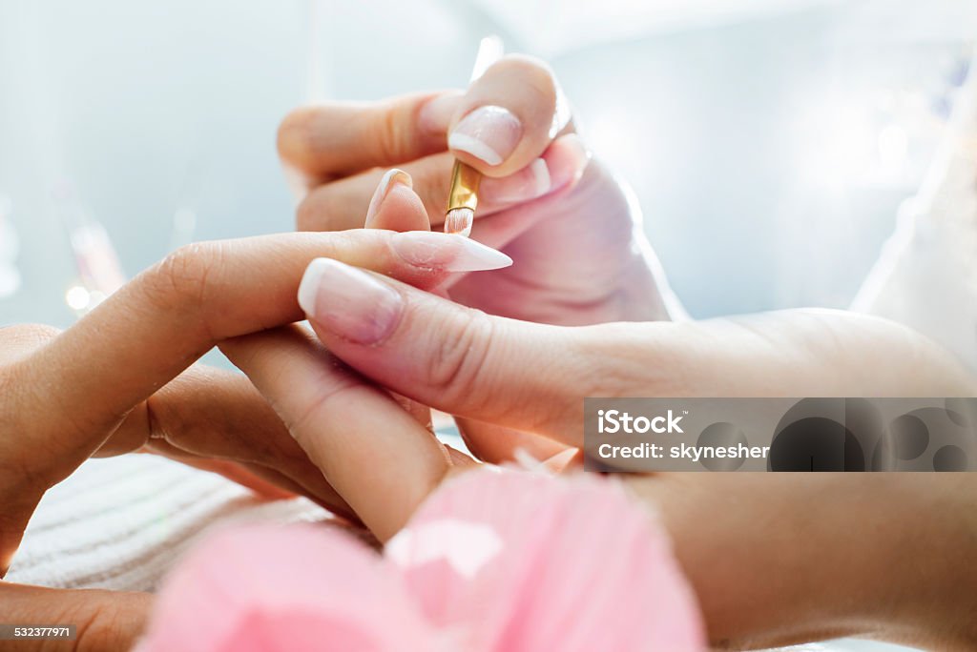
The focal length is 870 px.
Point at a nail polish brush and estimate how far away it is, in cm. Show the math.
Pixel: (464, 171)
Edge pixels: (456, 232), (489, 36)
Apparent size = √((489 - 456)² + (232 - 36)²) = 199 px
Physical size ≈ 4.2 cm
Depth = focal length · physical size / apparent size = 870 · 4.2 / 199 = 18.4 cm
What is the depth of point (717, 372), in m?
0.118
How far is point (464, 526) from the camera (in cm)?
7.0
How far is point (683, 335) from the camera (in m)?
0.122
